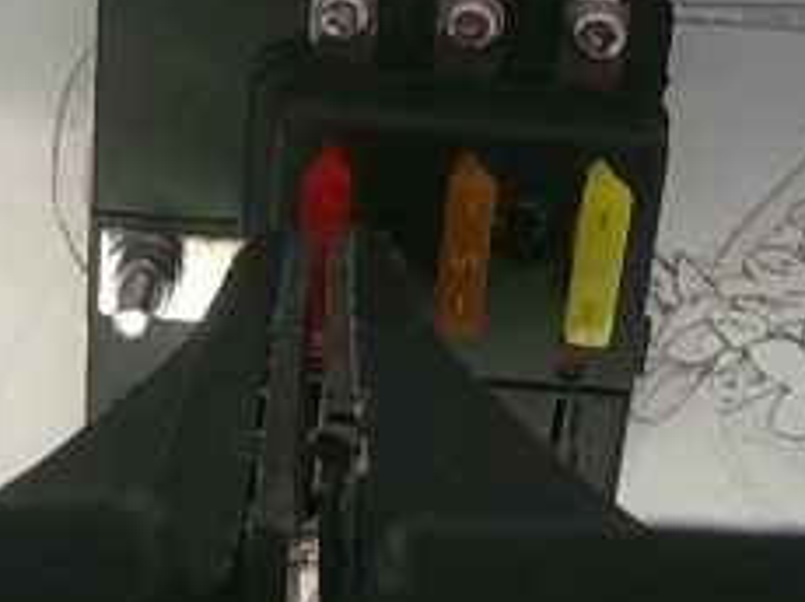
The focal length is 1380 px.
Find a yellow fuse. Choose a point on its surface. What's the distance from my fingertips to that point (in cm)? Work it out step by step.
Where the fingertips would meet: pixel (280, 265), depth ~ 14.9 cm
Yellow fuse: pixel (607, 211), depth ~ 15.7 cm
Ahead = object depth - fingertip depth = 15.7 - 14.9 = 0.8 cm
Right of the fingertips ~ 3.7 cm
Down from the fingertips ~ -0.5 cm
Total distance = sqrt(ahead**2 + right**2 + down**2) = sqrt(0.8**2 + 3.7**2 + (-0.5)**2) = 3.8 cm
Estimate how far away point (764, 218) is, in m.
0.181
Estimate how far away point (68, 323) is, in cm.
18.7
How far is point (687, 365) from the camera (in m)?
0.187
